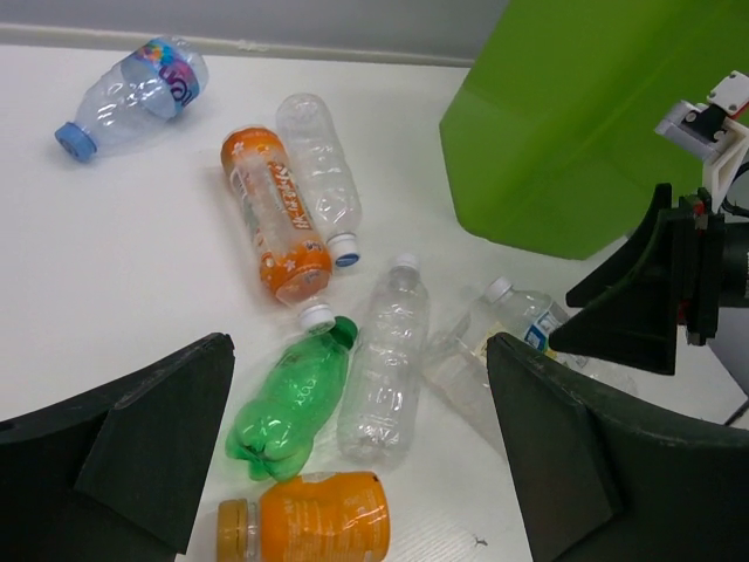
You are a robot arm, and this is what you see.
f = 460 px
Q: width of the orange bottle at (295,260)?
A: 58 mm
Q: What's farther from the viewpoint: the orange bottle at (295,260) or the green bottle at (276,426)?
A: the orange bottle
